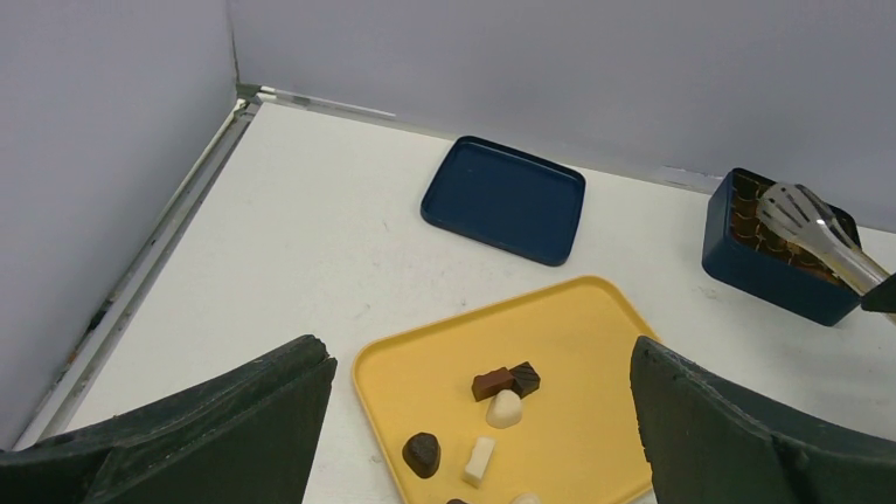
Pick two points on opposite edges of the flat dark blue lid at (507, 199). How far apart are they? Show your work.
Physical size ≈ 19.1 cm
Edge pixels: (436, 174), (578, 224)
Apparent size = √((578 − 436)² + (224 − 174)²) = 151 px
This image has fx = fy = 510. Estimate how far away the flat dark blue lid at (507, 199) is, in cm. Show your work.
Distance from the camera = focal length × physical size ÷ apparent size = 510 × 19.1 ÷ 151 = 64.5 cm
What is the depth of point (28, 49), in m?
0.356
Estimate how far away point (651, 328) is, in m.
0.544
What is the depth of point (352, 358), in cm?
45.7
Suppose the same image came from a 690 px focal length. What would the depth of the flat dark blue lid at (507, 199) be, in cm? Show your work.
Distance from the camera = focal length × physical size ÷ apparent size = 690 × 19.1 ÷ 151 = 87.3 cm
